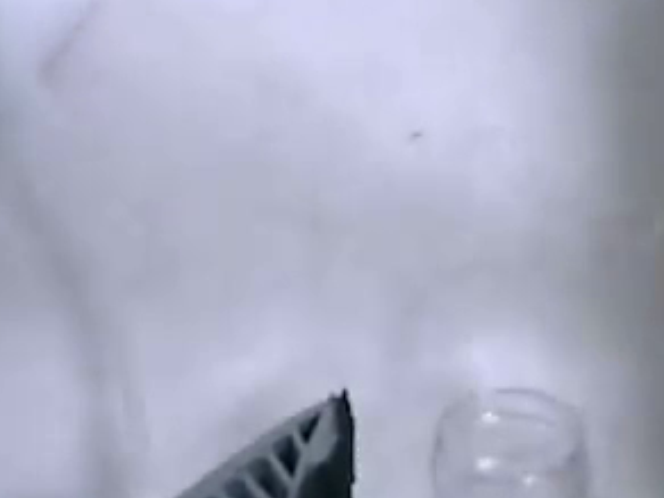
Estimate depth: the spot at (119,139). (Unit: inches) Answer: about 5.0 in
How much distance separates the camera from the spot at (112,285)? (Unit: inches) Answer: about 5.4 in
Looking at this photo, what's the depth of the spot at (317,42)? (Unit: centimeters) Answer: about 12.1 cm
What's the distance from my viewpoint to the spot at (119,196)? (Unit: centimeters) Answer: about 13.1 cm
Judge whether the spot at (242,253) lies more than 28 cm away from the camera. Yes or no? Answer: no
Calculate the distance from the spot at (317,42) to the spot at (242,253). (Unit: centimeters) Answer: about 2.9 cm
